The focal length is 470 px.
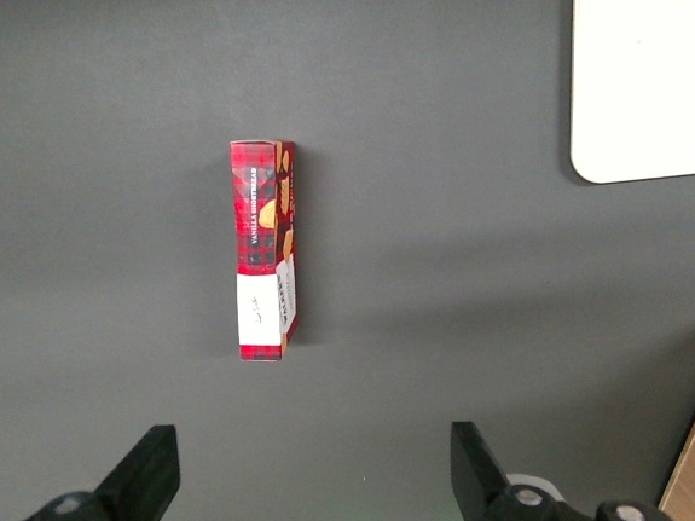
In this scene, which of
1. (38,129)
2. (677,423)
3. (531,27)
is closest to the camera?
(531,27)

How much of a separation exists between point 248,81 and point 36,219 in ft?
0.971

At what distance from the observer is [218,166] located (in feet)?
1.713

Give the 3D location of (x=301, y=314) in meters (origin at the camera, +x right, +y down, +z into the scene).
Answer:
(-0.055, 0.065, 0.559)

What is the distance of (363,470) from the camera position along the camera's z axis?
608 mm

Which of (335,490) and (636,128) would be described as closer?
(636,128)

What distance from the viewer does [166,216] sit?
0.537 metres

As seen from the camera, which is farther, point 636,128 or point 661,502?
point 661,502

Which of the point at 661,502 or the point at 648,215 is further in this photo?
the point at 661,502

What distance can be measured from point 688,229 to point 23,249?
0.765 meters

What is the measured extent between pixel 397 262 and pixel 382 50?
22.7 centimetres

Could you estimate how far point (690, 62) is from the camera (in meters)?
0.478

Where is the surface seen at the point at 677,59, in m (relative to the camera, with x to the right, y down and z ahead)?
(0.332, -0.202, 0.478)

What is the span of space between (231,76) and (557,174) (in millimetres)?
366

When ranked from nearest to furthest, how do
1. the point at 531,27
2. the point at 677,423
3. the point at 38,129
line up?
1. the point at 531,27
2. the point at 38,129
3. the point at 677,423

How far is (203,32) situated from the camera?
0.492m

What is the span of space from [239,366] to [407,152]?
1.068 feet

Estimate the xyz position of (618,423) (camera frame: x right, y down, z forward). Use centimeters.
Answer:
(34.1, 20.6, 58.2)

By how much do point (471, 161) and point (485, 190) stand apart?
35 mm

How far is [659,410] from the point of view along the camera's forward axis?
22.67 inches

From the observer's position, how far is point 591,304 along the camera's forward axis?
546 millimetres

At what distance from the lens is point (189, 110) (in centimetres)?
51.0

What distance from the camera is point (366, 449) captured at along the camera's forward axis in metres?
0.600
